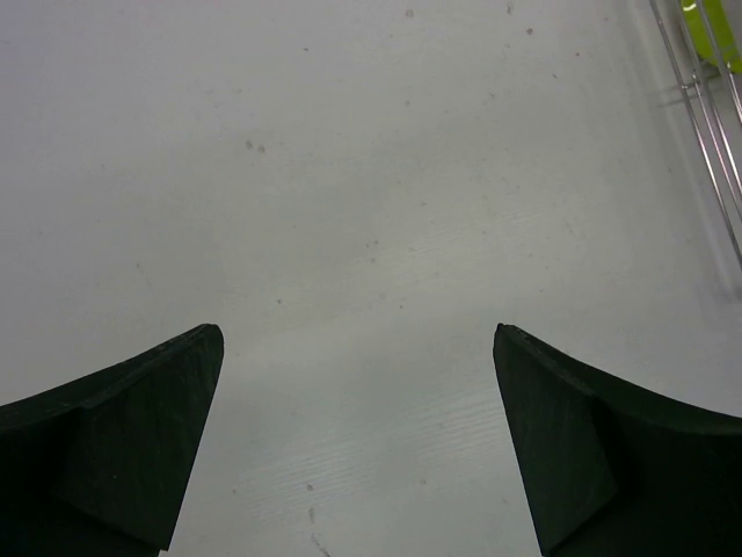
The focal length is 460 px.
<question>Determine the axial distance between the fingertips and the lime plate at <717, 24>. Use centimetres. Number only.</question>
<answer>32</answer>
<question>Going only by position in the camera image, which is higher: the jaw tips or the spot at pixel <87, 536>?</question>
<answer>the jaw tips</answer>
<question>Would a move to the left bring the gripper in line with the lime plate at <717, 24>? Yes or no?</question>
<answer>no</answer>
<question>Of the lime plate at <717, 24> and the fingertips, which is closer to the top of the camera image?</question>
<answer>the lime plate at <717, 24></answer>
